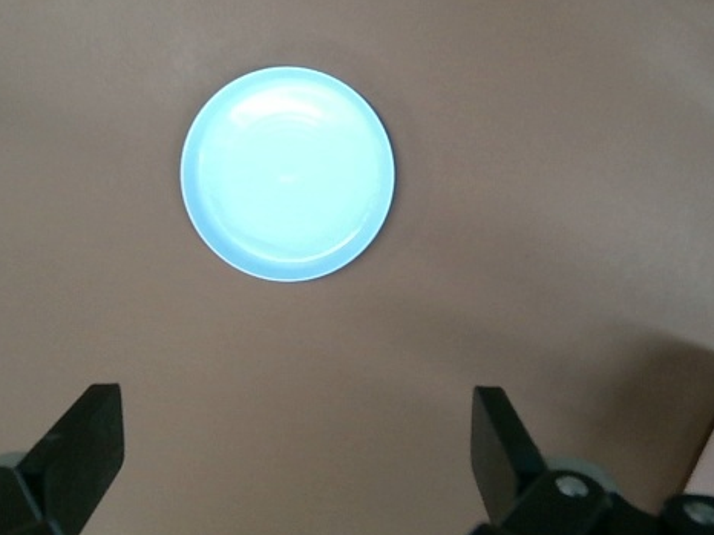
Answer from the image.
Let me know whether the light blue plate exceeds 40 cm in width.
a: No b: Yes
a
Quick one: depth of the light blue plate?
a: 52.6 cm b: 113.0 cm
a
